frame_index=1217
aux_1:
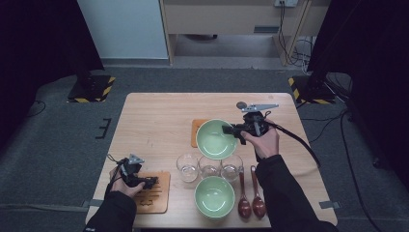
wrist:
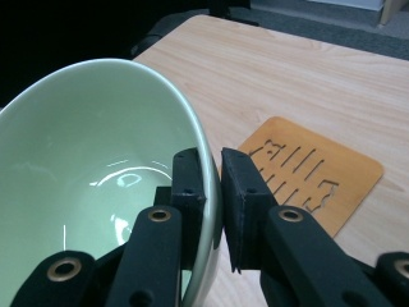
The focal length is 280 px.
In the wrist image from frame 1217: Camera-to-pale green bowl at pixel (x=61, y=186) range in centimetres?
About 17.3cm.

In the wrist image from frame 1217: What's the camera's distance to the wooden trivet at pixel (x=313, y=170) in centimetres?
About 30.9cm.

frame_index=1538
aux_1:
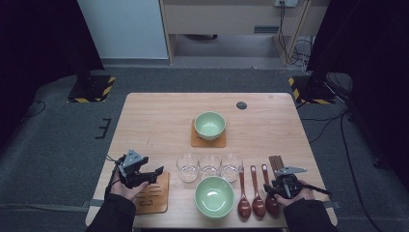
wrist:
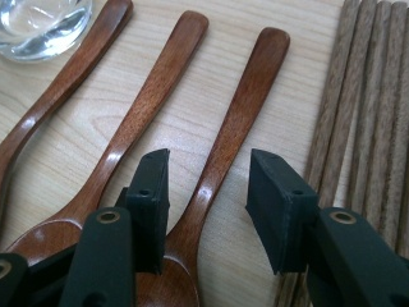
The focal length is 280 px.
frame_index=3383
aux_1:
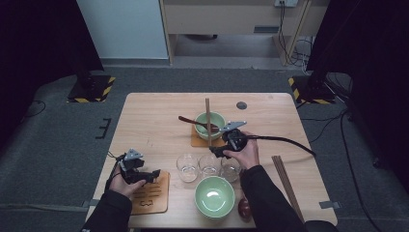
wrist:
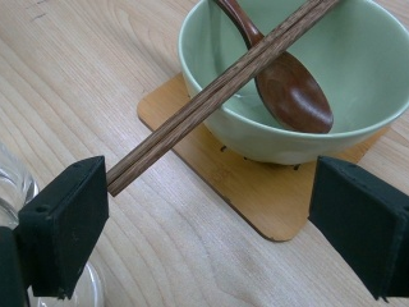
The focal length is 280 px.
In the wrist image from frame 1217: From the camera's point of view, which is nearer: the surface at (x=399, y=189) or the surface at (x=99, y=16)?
The surface at (x=399, y=189).

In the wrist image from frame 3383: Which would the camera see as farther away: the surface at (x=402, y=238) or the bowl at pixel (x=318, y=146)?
The bowl at pixel (x=318, y=146).

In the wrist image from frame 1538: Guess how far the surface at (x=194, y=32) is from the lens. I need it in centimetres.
About 14.2cm.

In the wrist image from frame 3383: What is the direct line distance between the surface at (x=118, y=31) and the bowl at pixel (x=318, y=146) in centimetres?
About 21.0cm.

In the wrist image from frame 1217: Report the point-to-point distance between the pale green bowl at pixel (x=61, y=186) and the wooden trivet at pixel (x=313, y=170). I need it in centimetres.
About 25.0cm.

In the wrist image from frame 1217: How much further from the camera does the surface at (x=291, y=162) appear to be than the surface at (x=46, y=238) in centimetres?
About 15.9cm.

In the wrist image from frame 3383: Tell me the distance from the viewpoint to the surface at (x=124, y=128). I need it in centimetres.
About 19.9cm.

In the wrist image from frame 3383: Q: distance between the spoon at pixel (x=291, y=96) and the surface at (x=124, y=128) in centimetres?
About 11.6cm.

